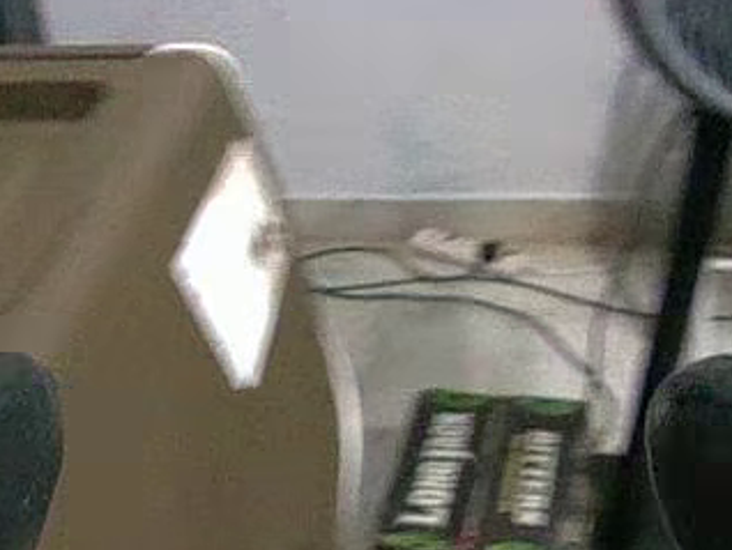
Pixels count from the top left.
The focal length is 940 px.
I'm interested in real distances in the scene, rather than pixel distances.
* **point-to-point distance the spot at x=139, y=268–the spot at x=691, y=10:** 18.3 inches.
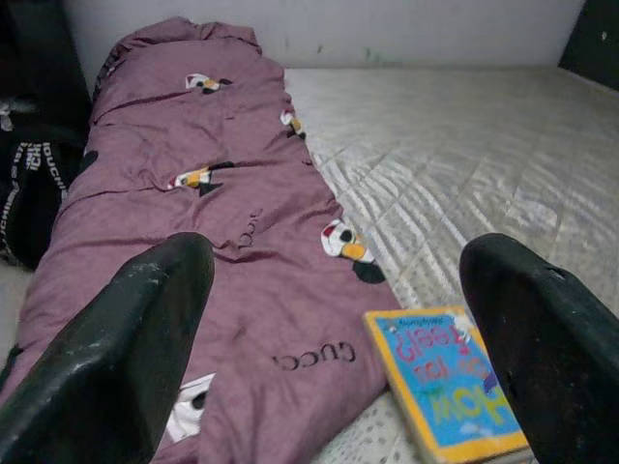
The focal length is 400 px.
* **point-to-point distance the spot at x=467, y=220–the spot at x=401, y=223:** 4.8 inches.
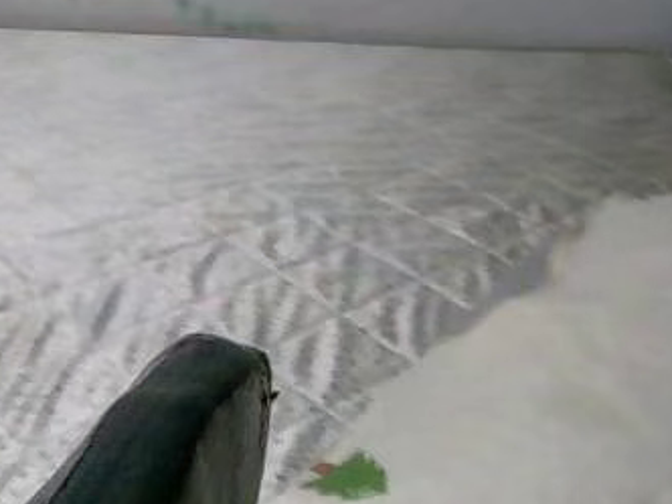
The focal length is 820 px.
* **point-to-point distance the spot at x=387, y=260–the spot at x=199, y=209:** 8.9 inches.
